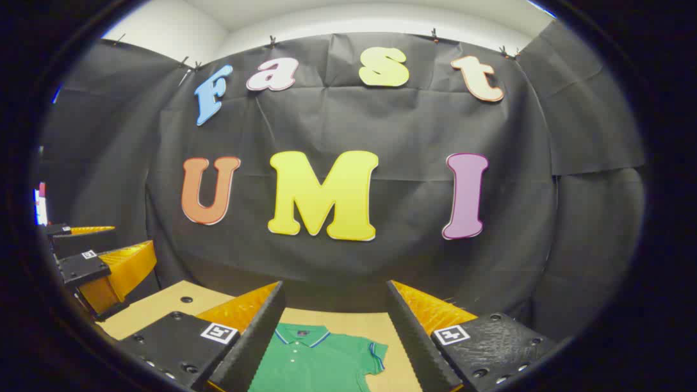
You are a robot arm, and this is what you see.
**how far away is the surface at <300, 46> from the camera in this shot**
The surface at <300, 46> appears at a camera distance of 70.4 centimeters.

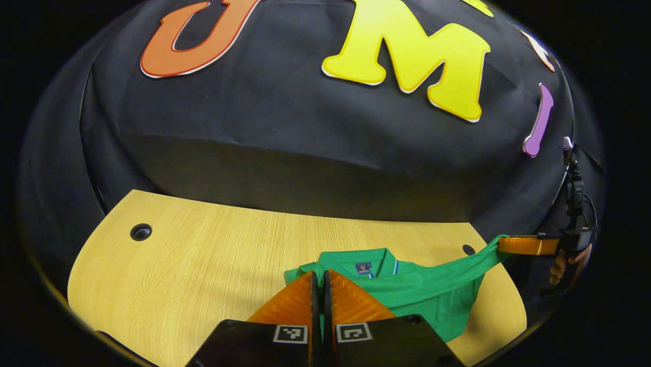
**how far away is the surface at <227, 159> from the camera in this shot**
The surface at <227, 159> appears at a camera distance of 27.3 centimeters.

